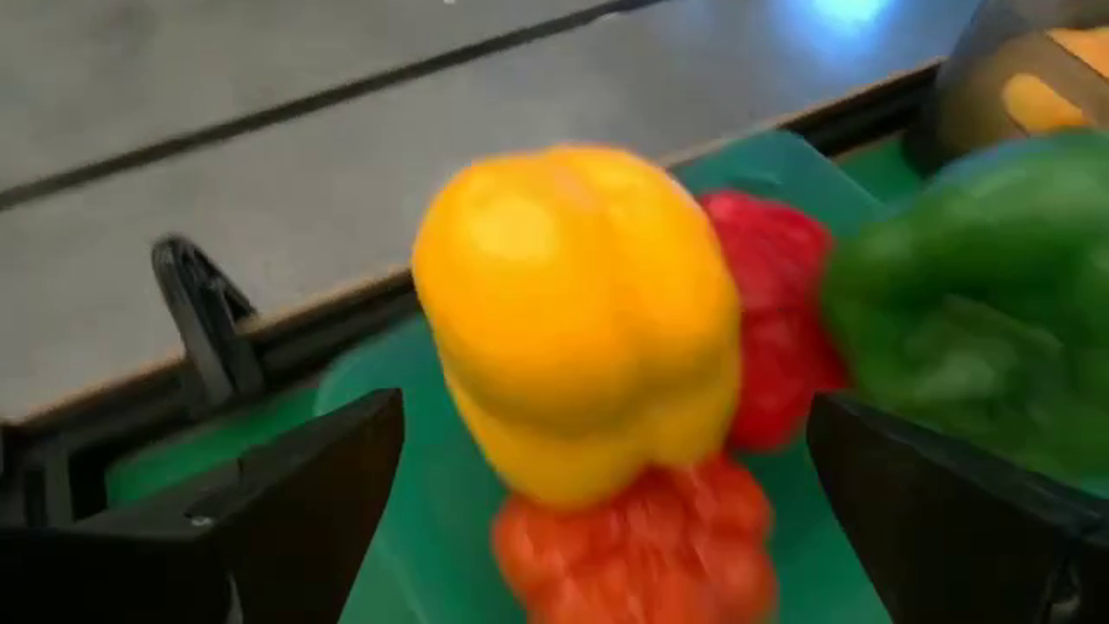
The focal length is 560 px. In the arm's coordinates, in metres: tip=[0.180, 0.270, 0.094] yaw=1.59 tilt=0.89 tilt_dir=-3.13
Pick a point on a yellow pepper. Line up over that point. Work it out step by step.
Yellow pepper: at (579, 297)
Where the gripper would land: (611, 415)
Error right in the image ≈ -0.008 m
Error up in the image ≈ 0.009 m
Image right, in the arm's axes = (cos(yaw), sin(yaw)) = (cos(1.59), sin(1.59)) = (-0.019, 1.000)
Image up, in the arm's axes = (-sin(yaw), cos(yaw)) = (-1.000, -0.019)
Move = error right × image right + error up × image up = -0.008 × (-0.019, 1.000) + 0.009 × (-1.000, -0.019) = (-0.009, -0.008) m
Goal = tip + move = (0.180, 0.270) + (-0.009, -0.008) = (0.171, 0.262) m
Distance to move = √((-0.009)² + (-0.008)²) = 0.012 m
Lined up before the move (within 0.02 m)? 0.012 < 0.02, so yes
